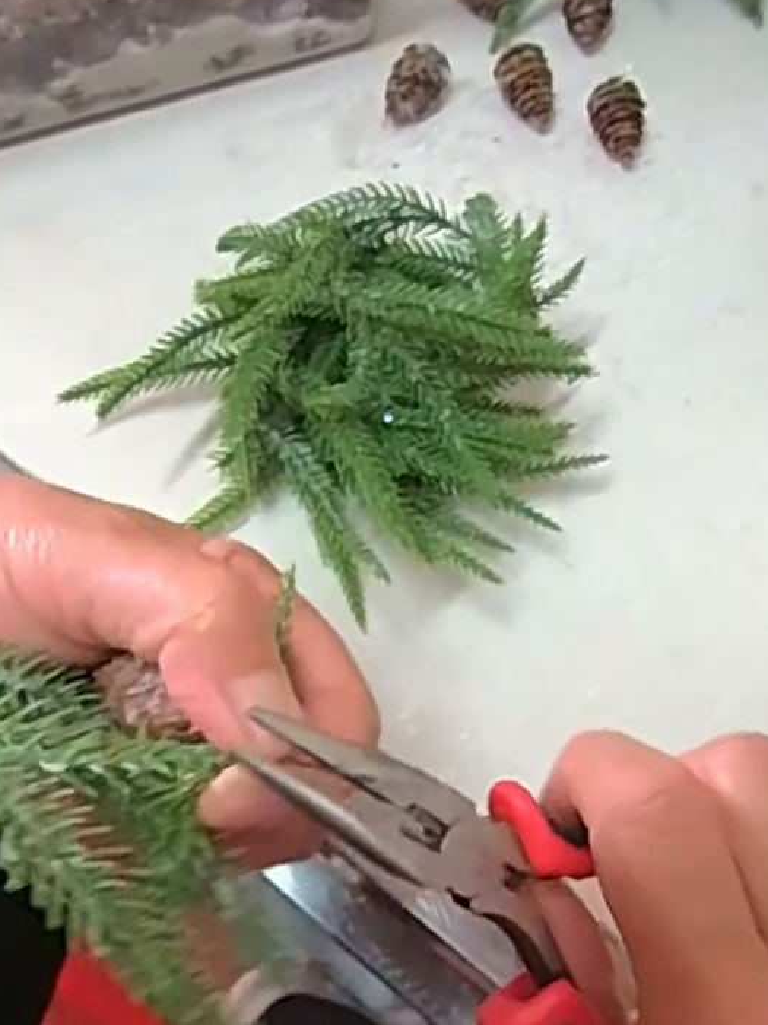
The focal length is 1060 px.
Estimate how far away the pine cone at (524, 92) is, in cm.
44.9
